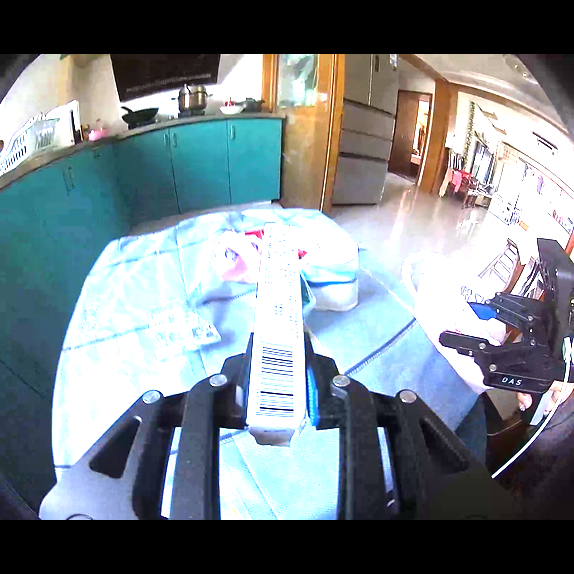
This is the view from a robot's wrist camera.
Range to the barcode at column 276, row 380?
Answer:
roughly 0.081 m
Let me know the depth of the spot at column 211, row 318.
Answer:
roughly 0.260 m
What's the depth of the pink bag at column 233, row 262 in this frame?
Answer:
roughly 0.279 m
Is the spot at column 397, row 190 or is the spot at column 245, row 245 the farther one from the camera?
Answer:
the spot at column 397, row 190
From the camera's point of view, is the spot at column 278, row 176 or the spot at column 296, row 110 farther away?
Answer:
the spot at column 278, row 176
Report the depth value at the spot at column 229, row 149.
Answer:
roughly 1.358 m
